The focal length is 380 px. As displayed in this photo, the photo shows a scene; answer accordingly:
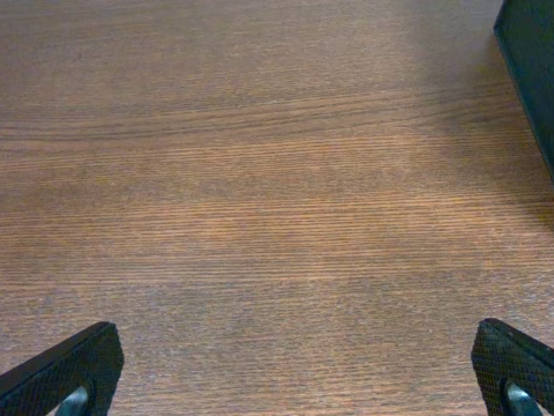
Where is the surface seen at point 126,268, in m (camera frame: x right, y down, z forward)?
(-0.086, 0.035, 0.219)

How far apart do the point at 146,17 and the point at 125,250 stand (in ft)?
0.762

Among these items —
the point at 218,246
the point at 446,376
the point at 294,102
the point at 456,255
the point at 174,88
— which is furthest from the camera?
the point at 174,88

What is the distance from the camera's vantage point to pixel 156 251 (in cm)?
22.2

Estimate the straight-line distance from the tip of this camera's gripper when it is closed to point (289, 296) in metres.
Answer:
0.103

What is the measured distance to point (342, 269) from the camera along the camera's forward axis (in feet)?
0.659

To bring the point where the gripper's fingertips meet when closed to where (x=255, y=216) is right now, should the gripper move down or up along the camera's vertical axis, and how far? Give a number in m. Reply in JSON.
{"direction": "up", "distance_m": 0.029}

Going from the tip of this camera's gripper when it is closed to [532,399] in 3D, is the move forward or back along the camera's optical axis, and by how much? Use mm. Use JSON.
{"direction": "back", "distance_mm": 22}

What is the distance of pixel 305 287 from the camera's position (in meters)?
0.199

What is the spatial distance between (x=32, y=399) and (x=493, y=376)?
9.5cm

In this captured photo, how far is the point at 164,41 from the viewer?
0.324 m

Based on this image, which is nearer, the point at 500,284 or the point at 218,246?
the point at 500,284

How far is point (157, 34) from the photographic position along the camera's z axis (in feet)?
1.084

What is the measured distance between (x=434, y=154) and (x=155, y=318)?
18.9 centimetres

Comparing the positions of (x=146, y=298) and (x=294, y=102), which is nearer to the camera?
(x=146, y=298)

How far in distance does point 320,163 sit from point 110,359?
17.2cm

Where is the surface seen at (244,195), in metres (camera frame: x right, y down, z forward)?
(-0.020, -0.007, 0.233)

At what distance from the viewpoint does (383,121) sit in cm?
24.8

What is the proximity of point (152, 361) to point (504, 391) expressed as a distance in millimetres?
162

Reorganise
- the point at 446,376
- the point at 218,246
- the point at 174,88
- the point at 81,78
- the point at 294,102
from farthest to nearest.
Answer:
the point at 81,78, the point at 174,88, the point at 294,102, the point at 218,246, the point at 446,376

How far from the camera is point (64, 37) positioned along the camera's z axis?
345mm

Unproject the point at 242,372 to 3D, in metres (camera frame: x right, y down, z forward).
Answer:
(-0.016, 0.080, 0.182)

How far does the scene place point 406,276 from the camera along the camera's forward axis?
194 millimetres

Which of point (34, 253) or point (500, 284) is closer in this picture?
point (500, 284)

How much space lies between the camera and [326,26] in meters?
0.308

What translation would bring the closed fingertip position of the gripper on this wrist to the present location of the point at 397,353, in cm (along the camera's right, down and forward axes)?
(5.3, 3.6, 8.1)

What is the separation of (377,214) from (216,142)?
0.119m
